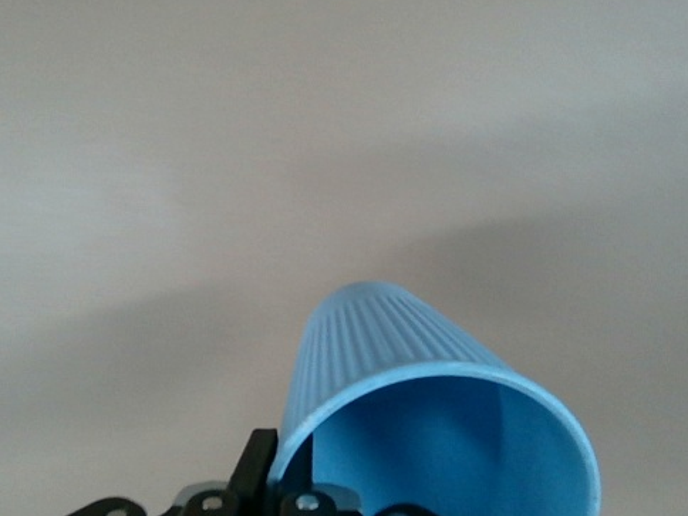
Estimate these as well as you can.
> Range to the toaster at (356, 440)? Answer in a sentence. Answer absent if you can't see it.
absent
> distance camera point (239, 495)
Tell me briefly.
12.1cm or so.
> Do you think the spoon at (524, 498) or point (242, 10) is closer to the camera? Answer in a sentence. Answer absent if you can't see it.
absent
> At which pixel can you see the blue cup, and how far away, in cm? Answer absent if you can't see it.
(421, 425), 22.4cm
> Is the camera more than 70cm away from point (617, 149)? Write 1 for yes and 0 for no.
0
